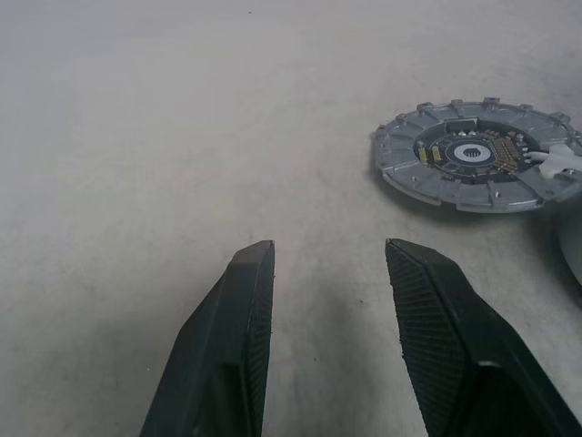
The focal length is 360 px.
(1) So how far is pixel column 370, row 151 from the lid near column 477, row 155? I need it in centimetres.
Solution: 4.7 cm
(2) So how far is pixel column 112, row 188 from pixel column 130, row 225? I need it in centimetres.
Solution: 2.6 cm
(3) So how far is pixel column 266, row 212 from pixel column 297, row 147? I need it in centimetres.
Solution: 4.6 cm
(4) So how far is pixel column 520, row 320 from pixel column 348, row 224? I need it in centimetres.
Solution: 6.4 cm
(5) Tell me whether the lid near column 477, row 155 is closer to the camera than pixel column 520, row 320. True or false?
Solution: false
(6) From the camera, how far is pixel column 348, row 224? I need it in centimetres.
Solution: 13.8 cm
(7) Can you tell if pixel column 112, row 188 is more than 30 cm away from the camera? True or false?
Solution: false
(8) Say whether pixel column 297, row 147 sits closer to the lens than pixel column 266, row 212 does. True or false?
Solution: false
